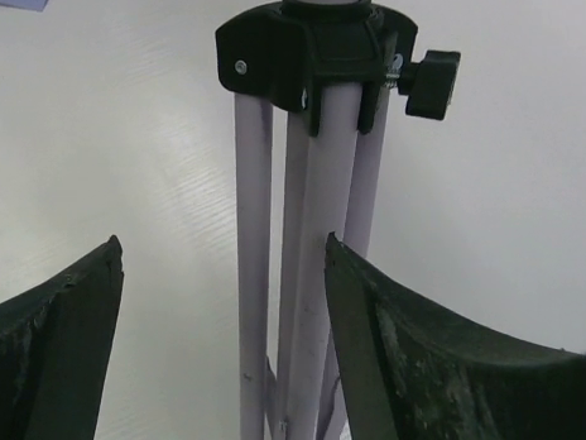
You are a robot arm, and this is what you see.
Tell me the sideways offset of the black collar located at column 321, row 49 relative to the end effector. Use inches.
right: 1.1 inches
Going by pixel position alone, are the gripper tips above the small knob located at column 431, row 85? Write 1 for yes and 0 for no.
0
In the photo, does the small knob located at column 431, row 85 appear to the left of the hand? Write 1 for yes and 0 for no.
0
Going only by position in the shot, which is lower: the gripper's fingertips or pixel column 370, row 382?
pixel column 370, row 382
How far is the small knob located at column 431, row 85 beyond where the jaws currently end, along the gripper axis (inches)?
1.3 inches
